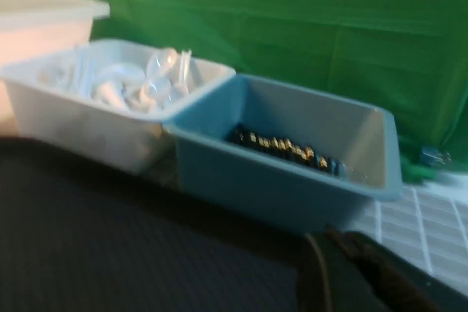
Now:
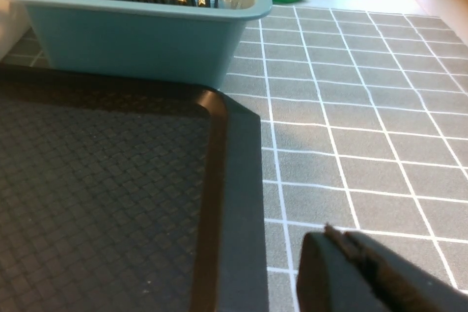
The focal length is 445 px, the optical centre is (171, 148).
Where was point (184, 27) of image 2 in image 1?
[312, 190]
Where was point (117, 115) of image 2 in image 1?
[230, 251]
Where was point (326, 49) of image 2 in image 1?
[445, 242]
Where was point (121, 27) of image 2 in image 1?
[253, 175]
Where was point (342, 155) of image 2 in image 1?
out of view
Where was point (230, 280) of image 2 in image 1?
out of view
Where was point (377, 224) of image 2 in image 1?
out of view
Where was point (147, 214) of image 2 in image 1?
out of view
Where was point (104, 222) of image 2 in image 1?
out of view
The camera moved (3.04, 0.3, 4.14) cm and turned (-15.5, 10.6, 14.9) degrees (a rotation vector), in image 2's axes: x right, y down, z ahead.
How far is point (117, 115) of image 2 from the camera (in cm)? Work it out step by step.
In image 1: (230, 251)
Lens distortion: small
Without the rotation = (230, 251) rotated by (15.5, -10.6, -14.9) degrees = (156, 122)
Disparity in x = 156 - 117 = 39 px
Pixels from centre = 156 - 171 = -15 px
Depth = (focal length * move right - pixels from centre * move ahead) / disparity = (445 * 3.04 - (-15) * 4.14) / 39 = (1352.8 - (-62.1)) / 39 = 1414.9 / 39 = 36.3 cm
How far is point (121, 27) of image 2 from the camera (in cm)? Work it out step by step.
In image 1: (253, 175)
Lens distortion: small
Without the rotation = (253, 175) rotated by (15.5, -10.6, -14.9) degrees = (160, 43)
Disparity in x = 160 - 121 = 39 px
Pixels from centre = 160 - 171 = -11 px
Depth = (focal length * move right - pixels from centre * move ahead) / disparity = (445 * 3.04 - (-11) * 4.14) / 39 = (1352.8 - (-45.54)) / 39 = 1398.34 / 39 = 35.9 cm
